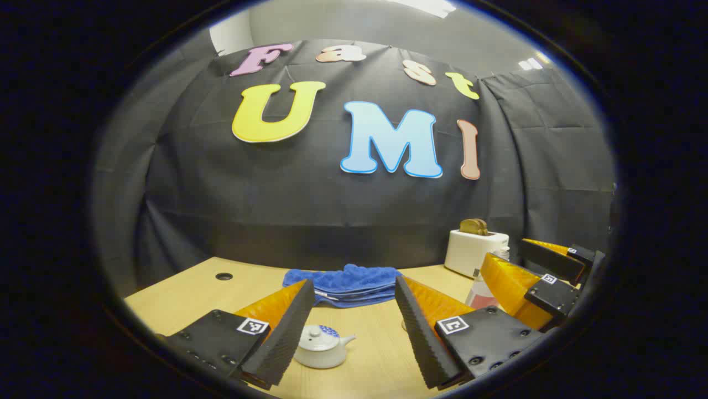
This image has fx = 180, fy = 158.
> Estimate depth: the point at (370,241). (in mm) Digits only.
575
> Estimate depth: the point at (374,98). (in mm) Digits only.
592
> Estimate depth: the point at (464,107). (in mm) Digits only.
621
